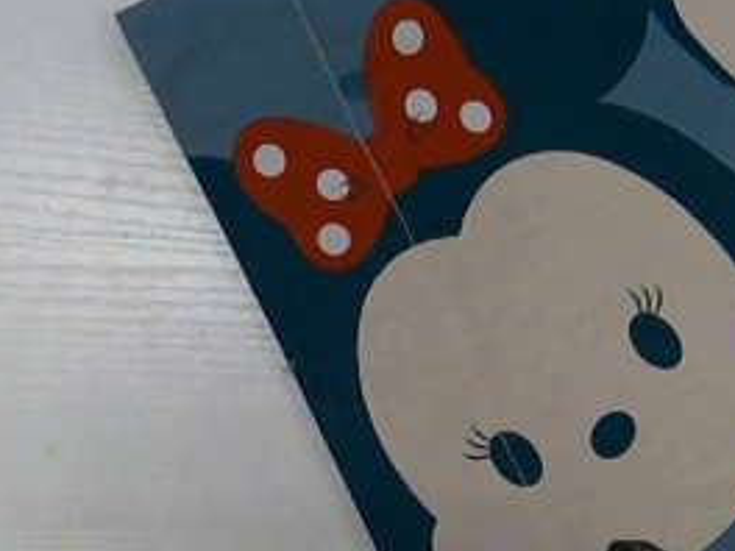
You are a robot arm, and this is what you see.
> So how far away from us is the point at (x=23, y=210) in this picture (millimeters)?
~318mm
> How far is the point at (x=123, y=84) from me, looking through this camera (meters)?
~0.323m
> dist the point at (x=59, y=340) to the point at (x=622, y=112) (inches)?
~7.0in
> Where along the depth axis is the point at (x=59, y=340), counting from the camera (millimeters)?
~317mm
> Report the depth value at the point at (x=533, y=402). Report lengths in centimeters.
~32.6cm
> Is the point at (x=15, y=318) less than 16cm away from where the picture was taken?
no
